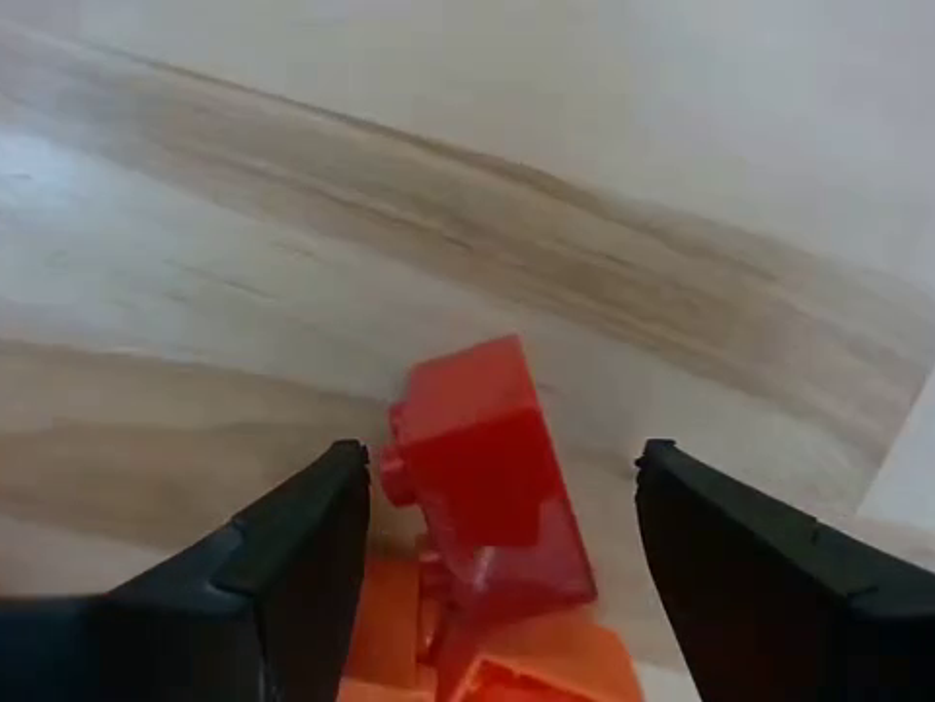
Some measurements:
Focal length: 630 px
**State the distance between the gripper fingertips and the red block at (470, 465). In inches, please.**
0.8 inches

